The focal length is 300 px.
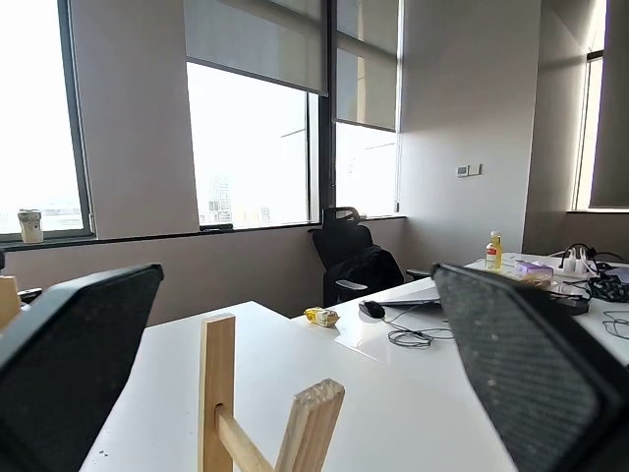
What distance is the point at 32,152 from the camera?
127.4cm

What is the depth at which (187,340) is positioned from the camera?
805mm

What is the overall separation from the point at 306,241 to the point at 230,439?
1.713 meters

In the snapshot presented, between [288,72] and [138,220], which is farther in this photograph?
[288,72]

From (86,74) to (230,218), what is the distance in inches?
36.48

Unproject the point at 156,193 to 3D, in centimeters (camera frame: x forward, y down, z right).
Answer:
(146.6, -29.8, -72.3)

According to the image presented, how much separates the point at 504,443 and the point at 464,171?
2454 mm

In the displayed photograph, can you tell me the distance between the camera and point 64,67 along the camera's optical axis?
127.9cm

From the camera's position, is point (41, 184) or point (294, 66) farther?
point (294, 66)

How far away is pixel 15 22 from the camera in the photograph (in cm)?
116.2

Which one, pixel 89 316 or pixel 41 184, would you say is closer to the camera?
pixel 89 316

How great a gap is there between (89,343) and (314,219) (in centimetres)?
215.8

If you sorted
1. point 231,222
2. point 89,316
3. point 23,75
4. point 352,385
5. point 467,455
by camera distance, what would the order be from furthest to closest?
point 231,222, point 23,75, point 352,385, point 467,455, point 89,316

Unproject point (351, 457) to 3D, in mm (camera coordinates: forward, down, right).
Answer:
(422, 287, 67)

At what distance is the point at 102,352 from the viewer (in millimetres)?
68

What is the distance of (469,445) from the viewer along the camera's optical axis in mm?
434

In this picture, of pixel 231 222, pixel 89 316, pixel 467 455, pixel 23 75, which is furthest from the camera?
pixel 231 222

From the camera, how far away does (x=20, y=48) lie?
1189 millimetres

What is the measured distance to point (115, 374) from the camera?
0.239 ft

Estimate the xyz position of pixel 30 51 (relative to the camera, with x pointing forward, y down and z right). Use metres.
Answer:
(1.210, -0.850, -1.145)

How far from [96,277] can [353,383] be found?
0.599m

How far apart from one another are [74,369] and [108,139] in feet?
5.276

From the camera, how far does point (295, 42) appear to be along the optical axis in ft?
6.296
